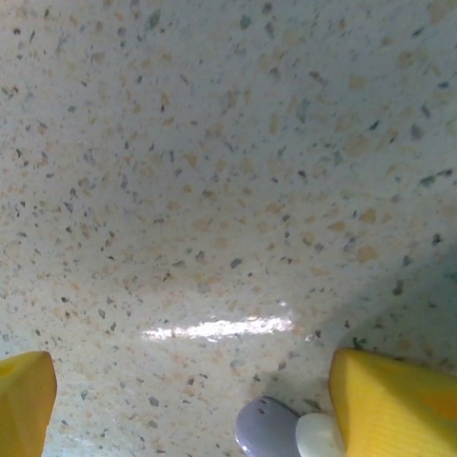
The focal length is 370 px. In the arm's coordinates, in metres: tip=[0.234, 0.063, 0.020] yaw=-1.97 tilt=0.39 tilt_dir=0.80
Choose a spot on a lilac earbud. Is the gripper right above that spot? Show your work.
Lilac earbud: pixel (268, 428)
Going straight down, the gripper lands at: (208, 341)
Offset right in the picture ≈ 0.019 m
Offset up in the picture ≈ -0.021 m
Picture right, in the arm's axes = (cos(yaw), sin(yaw)) = (cos(-1.97), sin(-1.97)) = (-0.389, -0.921)
Picture up, in the arm's axes = (-sin(yaw), cos(yaw)) = (0.921, -0.389)
Move = offset right × picture right + offset up × picture up = 0.019 × (-0.389, -0.921) + (-0.021) × (0.921, -0.389) = (-0.027, -0.009) m
Goal = tip + move = (0.234, 0.063) + (-0.027, -0.009) = (0.207, 0.054) m
Distance to move = √((-0.027)² + (-0.009)²) = 0.028 m
Lined up (within 0.02 m)? 0.028 ≥ 0.02, so no
